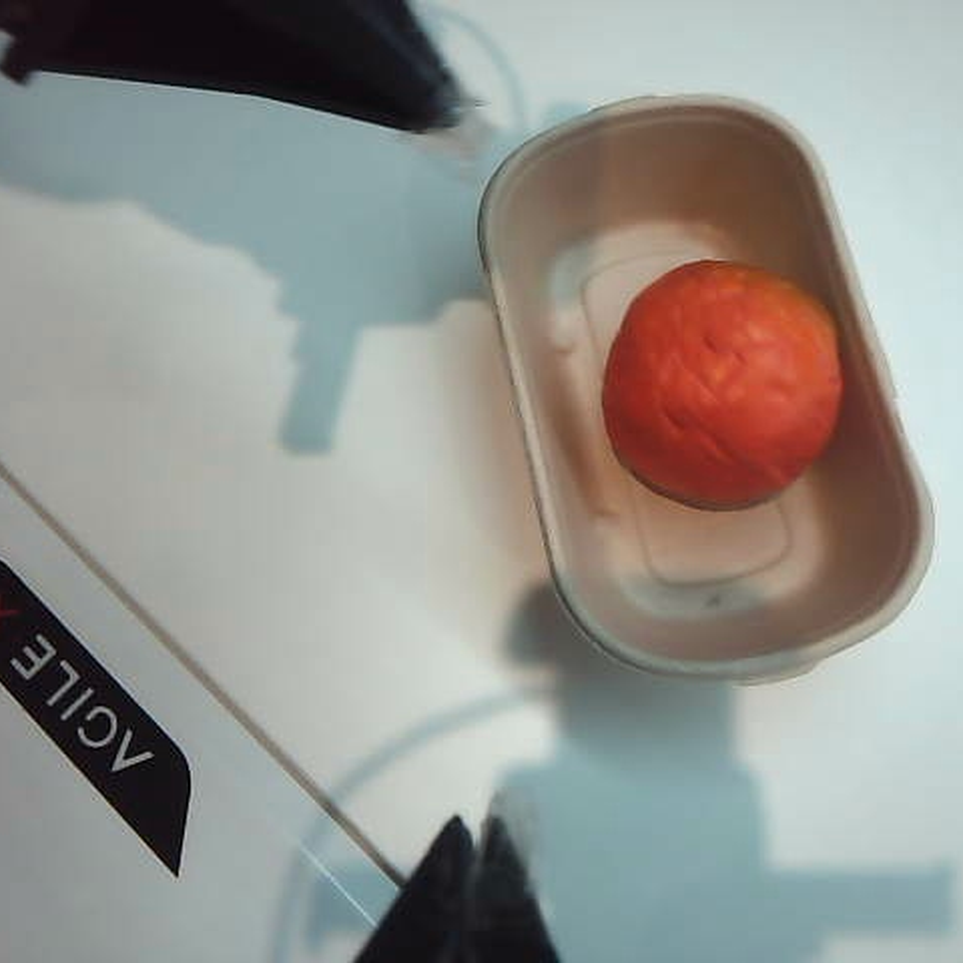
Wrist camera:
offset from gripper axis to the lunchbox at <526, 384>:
0.8 centimeters left; 4.2 centimeters down
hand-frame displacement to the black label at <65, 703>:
16.4 centimeters left; 14.5 centimeters down; 15.9 centimeters forward
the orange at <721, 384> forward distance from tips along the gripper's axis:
17.3 centimeters
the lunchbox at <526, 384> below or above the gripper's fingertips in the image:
above
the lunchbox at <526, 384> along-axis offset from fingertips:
19.6 centimeters
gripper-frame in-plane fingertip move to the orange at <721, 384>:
4.9 centimeters right; 3.0 centimeters down
